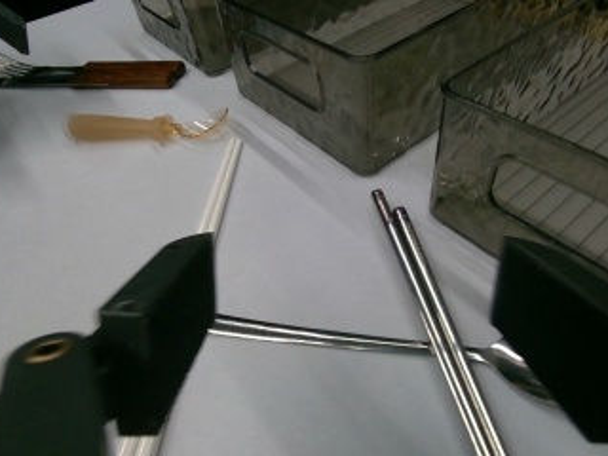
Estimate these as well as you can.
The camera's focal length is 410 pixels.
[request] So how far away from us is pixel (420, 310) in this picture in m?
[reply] 0.19 m
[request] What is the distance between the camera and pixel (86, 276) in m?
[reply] 0.23 m
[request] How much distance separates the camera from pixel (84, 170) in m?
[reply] 0.29 m
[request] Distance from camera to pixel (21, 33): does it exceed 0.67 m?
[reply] no
